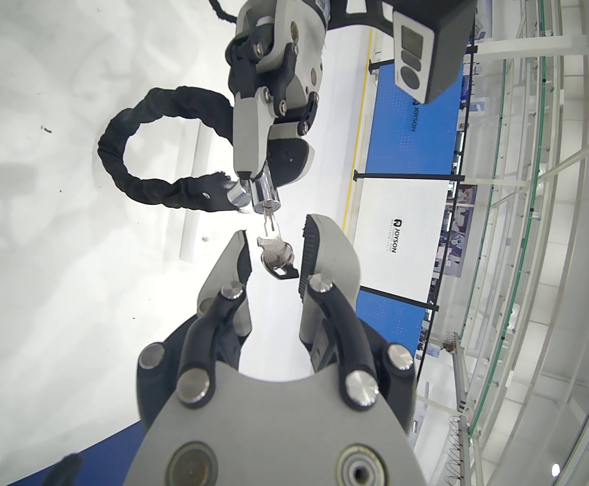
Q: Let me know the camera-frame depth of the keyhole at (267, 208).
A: approx. 0.15 m
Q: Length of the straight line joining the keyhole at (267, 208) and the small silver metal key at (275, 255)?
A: approx. 0.03 m
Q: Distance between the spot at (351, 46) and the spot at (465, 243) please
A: approx. 3.72 m
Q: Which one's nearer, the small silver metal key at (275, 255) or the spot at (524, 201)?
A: the small silver metal key at (275, 255)
